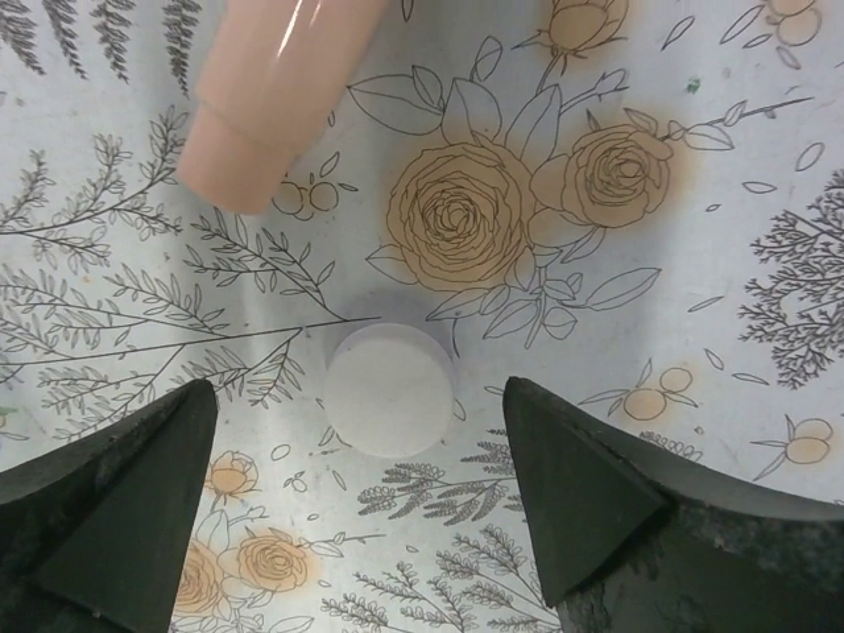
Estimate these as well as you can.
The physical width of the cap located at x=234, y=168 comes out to 0.9 in.
